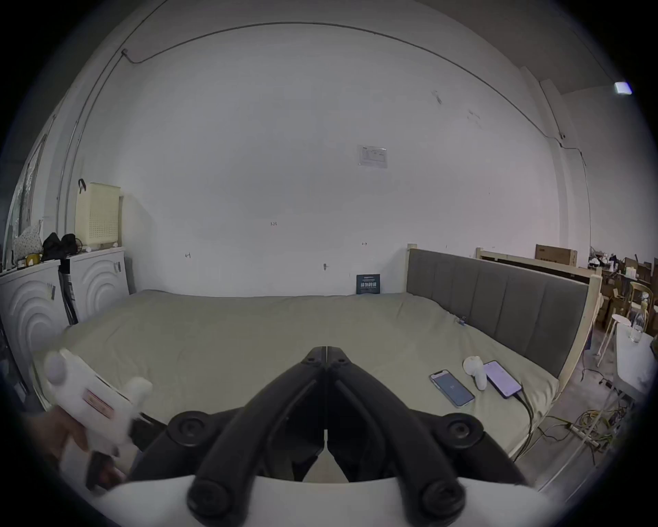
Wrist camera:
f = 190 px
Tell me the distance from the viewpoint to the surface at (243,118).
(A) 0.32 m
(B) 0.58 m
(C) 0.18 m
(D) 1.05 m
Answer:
D
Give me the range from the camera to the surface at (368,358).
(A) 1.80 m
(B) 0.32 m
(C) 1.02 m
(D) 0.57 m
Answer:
D
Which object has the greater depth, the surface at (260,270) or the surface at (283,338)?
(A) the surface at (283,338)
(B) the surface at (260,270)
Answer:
B
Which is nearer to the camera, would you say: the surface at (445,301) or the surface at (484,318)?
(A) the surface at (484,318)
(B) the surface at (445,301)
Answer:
A
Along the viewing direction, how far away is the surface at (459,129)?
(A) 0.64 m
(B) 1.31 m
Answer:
B
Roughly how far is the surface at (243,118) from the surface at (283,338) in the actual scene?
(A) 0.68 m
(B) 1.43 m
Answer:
B
